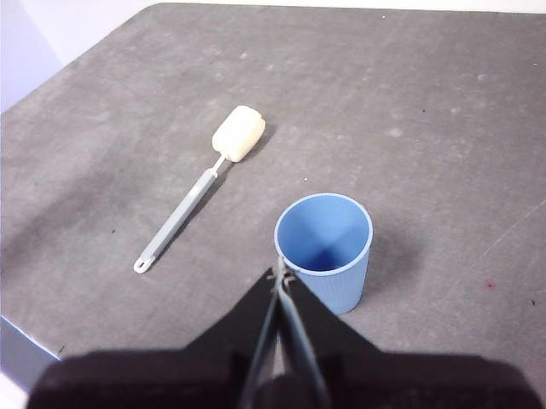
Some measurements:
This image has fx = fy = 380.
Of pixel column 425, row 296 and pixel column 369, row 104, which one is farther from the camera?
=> pixel column 369, row 104
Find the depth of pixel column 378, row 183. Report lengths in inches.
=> 18.4 inches
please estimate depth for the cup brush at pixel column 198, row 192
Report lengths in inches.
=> 20.4 inches
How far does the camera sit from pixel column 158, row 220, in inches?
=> 20.0 inches
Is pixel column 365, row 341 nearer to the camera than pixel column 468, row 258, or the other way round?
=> pixel column 365, row 341
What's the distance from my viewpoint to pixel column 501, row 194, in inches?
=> 16.5 inches
